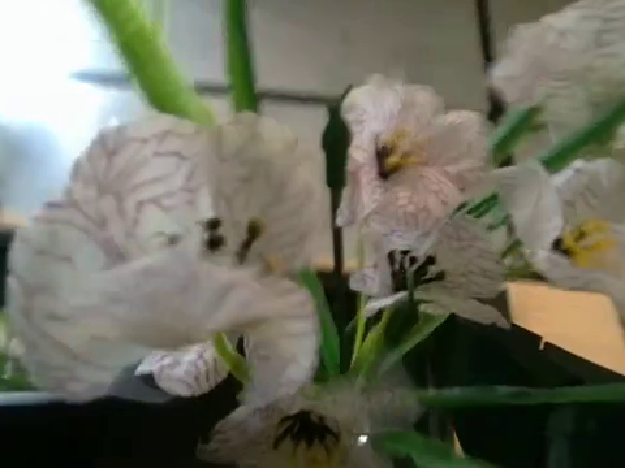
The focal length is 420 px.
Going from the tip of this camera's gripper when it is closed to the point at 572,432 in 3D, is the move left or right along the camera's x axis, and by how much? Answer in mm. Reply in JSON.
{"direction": "right", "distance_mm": 26}

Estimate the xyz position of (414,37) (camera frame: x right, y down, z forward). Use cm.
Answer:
(53.5, -103.3, 221.5)

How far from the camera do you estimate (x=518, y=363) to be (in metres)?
0.069

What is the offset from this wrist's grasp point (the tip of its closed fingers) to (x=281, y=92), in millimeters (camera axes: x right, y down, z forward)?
(-149, -663, 1819)

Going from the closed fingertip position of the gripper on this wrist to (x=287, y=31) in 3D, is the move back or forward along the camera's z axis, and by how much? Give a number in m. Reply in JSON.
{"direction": "forward", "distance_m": 2.064}

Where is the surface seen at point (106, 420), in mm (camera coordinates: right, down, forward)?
(-19, 17, 38)

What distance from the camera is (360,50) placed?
212.9 centimetres

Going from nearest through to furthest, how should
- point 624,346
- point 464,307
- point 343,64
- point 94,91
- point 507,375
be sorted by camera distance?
point 507,375 → point 464,307 → point 624,346 → point 94,91 → point 343,64

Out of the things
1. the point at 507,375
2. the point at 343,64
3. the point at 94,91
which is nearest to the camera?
the point at 507,375

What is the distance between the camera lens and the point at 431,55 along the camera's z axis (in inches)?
84.18

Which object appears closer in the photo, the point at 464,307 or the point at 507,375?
the point at 507,375

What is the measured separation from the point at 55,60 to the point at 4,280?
200.2cm

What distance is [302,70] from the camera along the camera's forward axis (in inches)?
79.58

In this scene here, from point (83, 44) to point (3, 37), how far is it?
407mm

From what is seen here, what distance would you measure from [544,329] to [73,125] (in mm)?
1893

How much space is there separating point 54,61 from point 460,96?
1911mm

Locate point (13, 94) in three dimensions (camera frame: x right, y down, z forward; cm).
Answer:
(-131.0, -61.3, 182.0)

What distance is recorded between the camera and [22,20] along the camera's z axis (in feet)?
6.951

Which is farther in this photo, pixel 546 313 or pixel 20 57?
pixel 20 57

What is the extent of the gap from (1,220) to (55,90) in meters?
1.766

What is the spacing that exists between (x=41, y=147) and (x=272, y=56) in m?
1.109

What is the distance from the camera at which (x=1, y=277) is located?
0.406m

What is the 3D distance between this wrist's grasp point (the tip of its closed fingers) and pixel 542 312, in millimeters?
354

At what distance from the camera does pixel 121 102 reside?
1.821 meters

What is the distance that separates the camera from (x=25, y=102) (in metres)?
1.800

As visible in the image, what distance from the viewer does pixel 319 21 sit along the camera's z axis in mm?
2239
